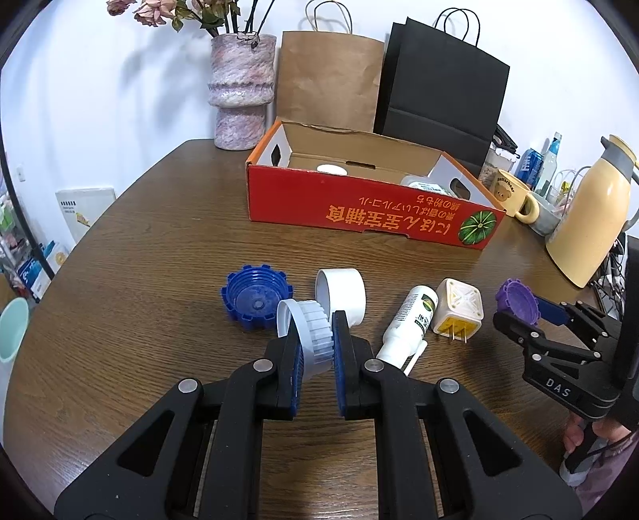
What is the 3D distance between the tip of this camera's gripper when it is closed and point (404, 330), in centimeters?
7.0

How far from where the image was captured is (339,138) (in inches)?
16.18

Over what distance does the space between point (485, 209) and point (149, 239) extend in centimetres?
39.4

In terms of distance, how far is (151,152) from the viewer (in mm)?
517

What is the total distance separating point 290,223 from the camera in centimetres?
27.2

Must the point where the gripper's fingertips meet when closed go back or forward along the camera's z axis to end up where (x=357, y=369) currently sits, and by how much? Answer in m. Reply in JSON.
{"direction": "back", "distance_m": 0.058}

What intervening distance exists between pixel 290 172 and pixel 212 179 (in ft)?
0.592

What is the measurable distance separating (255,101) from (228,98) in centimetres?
4.9

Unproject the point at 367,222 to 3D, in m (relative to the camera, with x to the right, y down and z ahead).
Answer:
(0.055, -0.035, 0.269)

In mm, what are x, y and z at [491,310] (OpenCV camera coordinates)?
(189, 62, 215)

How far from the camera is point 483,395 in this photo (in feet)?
0.473

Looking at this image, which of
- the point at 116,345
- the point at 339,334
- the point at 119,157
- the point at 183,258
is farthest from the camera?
the point at 119,157

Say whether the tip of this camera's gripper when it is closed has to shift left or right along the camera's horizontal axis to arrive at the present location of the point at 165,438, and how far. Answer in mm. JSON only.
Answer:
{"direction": "left", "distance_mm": 38}

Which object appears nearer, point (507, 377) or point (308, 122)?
point (507, 377)

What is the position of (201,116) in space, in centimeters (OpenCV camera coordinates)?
(-27.6, -32.4, 47.0)

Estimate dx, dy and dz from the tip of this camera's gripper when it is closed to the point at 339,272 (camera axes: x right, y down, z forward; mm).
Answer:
(15, -22, 40)

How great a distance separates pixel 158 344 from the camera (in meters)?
0.148

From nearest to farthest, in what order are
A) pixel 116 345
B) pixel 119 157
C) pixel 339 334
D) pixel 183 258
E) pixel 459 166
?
pixel 339 334
pixel 116 345
pixel 183 258
pixel 459 166
pixel 119 157

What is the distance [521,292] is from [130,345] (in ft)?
1.129

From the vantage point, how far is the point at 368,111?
1.370 ft

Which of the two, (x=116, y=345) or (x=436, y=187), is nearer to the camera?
(x=116, y=345)

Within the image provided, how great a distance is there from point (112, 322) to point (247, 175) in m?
0.191

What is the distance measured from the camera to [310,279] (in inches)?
8.66

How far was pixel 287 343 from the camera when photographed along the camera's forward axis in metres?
0.087

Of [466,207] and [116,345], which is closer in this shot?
[116,345]

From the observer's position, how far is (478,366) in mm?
165

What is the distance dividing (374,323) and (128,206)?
1.128 ft
